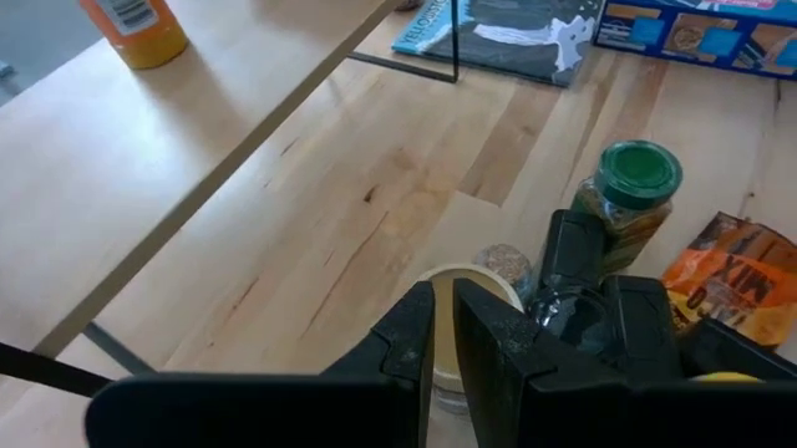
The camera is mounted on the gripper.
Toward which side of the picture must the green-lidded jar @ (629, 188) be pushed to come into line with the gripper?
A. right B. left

B. left

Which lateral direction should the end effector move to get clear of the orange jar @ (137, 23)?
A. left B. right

B. right

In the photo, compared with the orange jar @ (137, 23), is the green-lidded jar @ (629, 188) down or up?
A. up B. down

B. down

